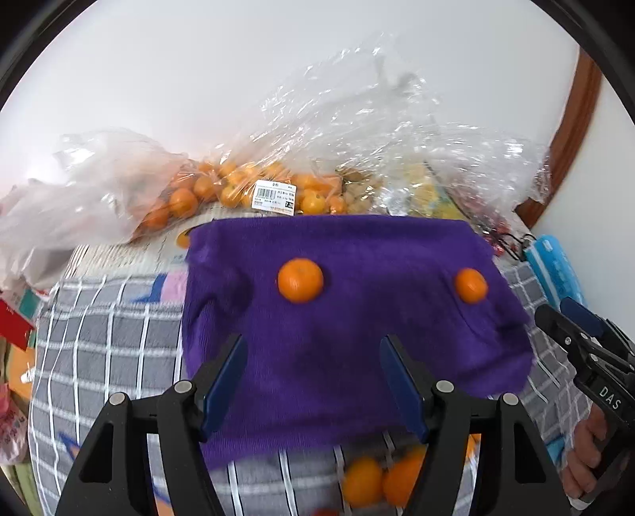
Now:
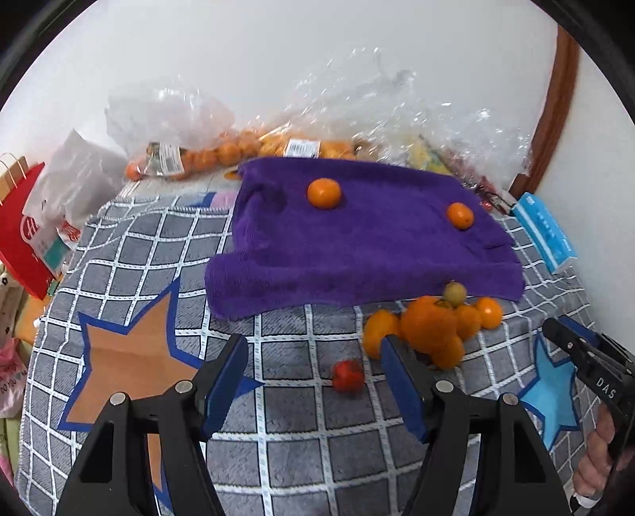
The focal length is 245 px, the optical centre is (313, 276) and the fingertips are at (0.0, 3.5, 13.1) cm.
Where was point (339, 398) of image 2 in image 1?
out of view
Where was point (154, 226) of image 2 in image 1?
[102, 333]
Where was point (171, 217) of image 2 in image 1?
[118, 319]
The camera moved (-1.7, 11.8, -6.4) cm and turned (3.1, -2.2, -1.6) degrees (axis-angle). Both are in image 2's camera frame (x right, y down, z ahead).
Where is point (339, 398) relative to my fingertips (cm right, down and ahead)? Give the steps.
In image 1: out of view, so can't triangulate
Estimated depth ≈ 15.9 cm
Right of the camera ≈ 1.8 cm
Down from the camera ≈ 8.7 cm
From the fingertips = (right, down, depth) - fingertips = (1.8, 8.7, 15.9) - (0.0, 3.5, 13.1) = (1.8, 5.2, 2.8) cm
Would the fingertips close on that exact spot? no
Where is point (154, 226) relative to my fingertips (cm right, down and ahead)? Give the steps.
In image 1: (102, 333)
Lens distortion: too large to triangulate
Estimated depth ≈ 23.8 cm
Right of the camera ≈ -18.7 cm
Down from the camera ≈ -5.9 cm
From the fingertips = (right, down, depth) - fingertips = (-18.7, -5.9, 23.8) - (0.0, 3.5, 13.1) = (-18.7, -9.4, 10.7) cm
Would the fingertips close on that exact spot? no
